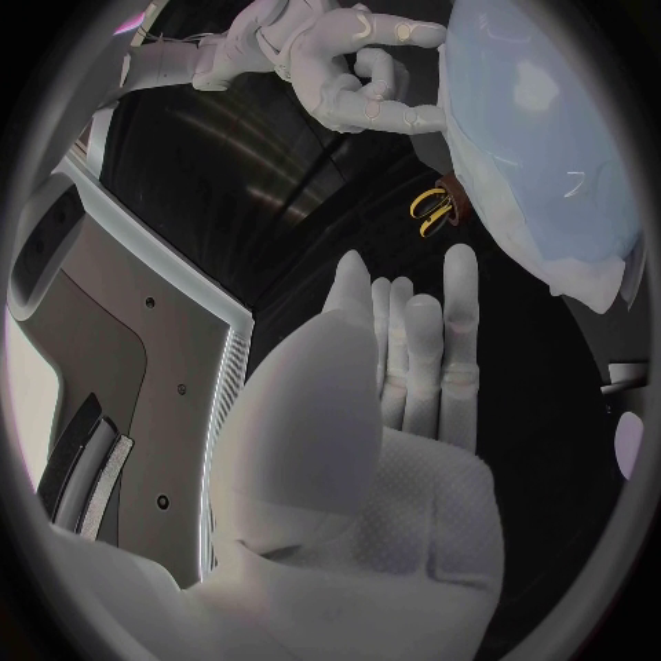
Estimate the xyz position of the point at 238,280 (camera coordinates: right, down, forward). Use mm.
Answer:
(-816, -352, 1472)

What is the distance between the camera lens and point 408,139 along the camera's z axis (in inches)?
32.13

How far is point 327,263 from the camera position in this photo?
3.821ft

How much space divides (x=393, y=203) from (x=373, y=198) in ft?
0.524

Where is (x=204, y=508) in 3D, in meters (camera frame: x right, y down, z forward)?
(-0.863, 0.955, 0.856)

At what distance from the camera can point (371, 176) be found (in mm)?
1011

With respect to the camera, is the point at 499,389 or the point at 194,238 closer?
the point at 499,389

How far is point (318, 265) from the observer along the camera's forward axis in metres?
1.224

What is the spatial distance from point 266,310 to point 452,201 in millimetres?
1530

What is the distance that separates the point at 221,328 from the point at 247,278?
402mm

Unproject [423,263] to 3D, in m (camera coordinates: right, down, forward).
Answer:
(0.381, -0.228, 0.715)

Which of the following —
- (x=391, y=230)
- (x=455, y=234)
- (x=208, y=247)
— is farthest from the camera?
(x=208, y=247)

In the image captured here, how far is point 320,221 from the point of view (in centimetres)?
121.1

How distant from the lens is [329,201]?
1.120 metres

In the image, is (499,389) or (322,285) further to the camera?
(322,285)

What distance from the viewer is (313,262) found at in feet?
4.183

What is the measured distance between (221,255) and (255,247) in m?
0.303

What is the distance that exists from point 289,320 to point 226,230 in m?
0.713

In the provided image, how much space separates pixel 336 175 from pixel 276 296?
2.916 feet

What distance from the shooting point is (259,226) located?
1176 millimetres

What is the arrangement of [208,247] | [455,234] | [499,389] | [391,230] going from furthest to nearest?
[208,247] > [391,230] > [455,234] > [499,389]

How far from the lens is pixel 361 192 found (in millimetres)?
1071
